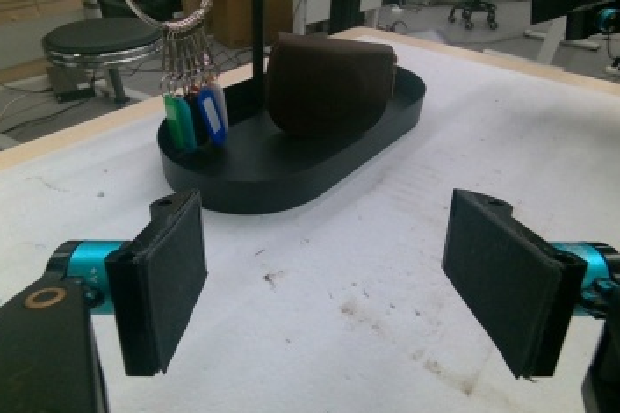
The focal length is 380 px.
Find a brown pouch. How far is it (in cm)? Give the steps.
Location: (329, 74)
Edges: (265, 81), (391, 96)
Span in pixels = √((391 − 265)² + (96 − 81)²) = 127 px
Physical span ≈ 10.8 cm
Depth = focal length × physical span ÷ span in pixels = 380 × 10.8 ÷ 127 = 32.3 cm
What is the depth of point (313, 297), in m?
0.22
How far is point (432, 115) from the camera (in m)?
0.41
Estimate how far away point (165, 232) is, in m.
0.08
